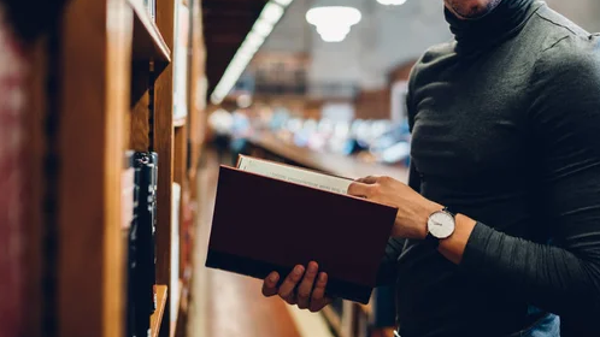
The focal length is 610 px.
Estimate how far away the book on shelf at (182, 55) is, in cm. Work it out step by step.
Edge pixels: (182, 3), (179, 123)
Physical size ~ 31.7 cm
Size in the image = sqrt((182 - 179)**2 + (123 - 3)**2) = 120 px
Distance from the camera = focal length * physical size / size in the image = 610 * 31.7 / 120 = 161.1 cm
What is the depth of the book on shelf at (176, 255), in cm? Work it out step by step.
Edge pixels: (176, 182), (174, 323)
Physical size ~ 35.6 cm
Size in the image = sqrt((176 - 174)**2 + (323 - 182)**2) = 141 px
Distance from the camera = focal length * physical size / size in the image = 610 * 35.6 / 141 = 154.0 cm
